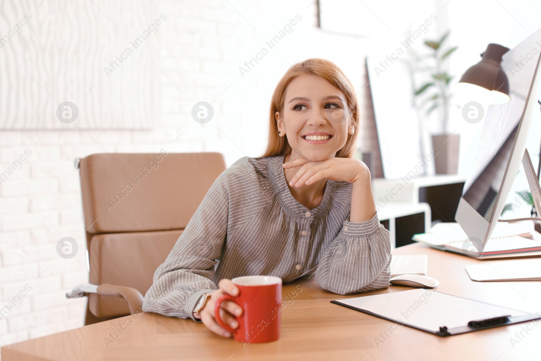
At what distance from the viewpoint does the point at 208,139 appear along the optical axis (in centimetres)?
273

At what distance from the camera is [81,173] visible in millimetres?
1464

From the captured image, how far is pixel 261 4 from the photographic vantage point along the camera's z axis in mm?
2973

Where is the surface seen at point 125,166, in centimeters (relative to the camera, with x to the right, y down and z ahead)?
(-50, -5, 151)

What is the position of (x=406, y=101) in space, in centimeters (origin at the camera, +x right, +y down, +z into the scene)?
(119, -69, 384)

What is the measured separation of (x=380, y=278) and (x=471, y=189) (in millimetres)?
576

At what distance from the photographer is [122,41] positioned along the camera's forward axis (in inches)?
90.0

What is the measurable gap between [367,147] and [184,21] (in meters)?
1.79

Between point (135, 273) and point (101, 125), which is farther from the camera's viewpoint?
point (101, 125)

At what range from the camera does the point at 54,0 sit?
2059mm

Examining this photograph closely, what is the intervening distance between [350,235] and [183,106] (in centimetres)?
174

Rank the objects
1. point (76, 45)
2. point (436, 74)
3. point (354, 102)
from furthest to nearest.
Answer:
point (436, 74)
point (76, 45)
point (354, 102)

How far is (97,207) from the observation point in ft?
4.71

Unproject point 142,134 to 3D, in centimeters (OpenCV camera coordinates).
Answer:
(-71, -25, 243)

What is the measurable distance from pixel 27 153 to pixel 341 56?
7.81 feet

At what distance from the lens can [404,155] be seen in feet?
12.2

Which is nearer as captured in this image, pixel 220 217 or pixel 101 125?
pixel 220 217

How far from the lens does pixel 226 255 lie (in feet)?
3.76

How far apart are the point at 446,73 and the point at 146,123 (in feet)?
8.94

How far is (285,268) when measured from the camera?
1.15m

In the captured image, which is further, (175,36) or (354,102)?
(175,36)

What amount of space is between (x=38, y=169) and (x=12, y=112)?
0.93ft

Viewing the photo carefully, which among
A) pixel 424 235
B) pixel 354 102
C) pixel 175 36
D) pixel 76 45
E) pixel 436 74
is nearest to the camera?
pixel 354 102
